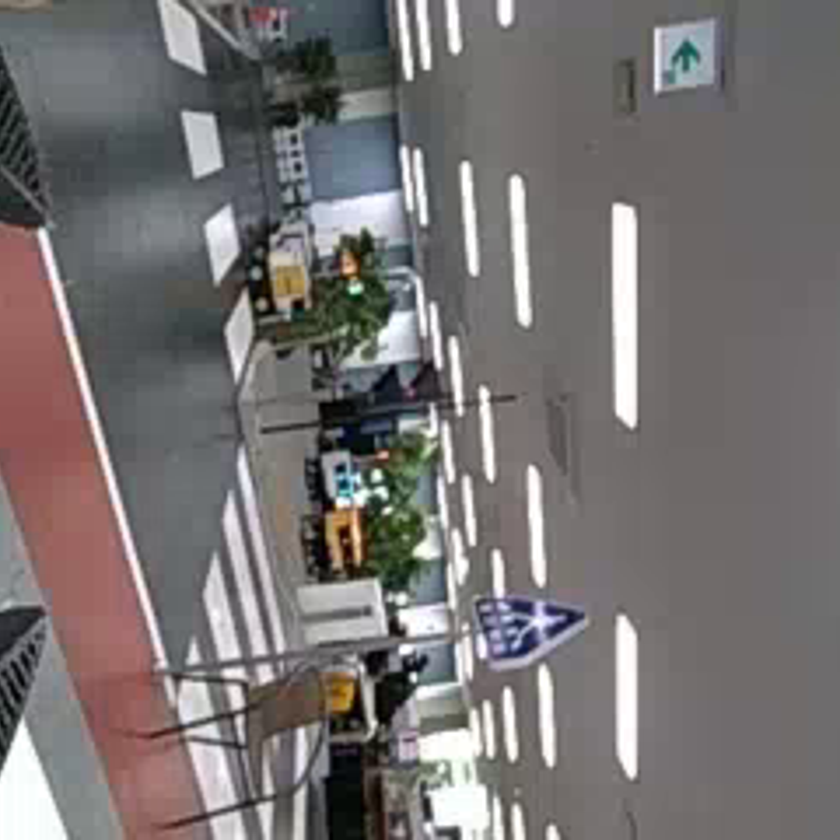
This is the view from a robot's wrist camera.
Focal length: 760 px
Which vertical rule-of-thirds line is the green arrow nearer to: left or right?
right
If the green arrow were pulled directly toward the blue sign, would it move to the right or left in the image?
left
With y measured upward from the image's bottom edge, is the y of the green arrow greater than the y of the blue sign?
yes
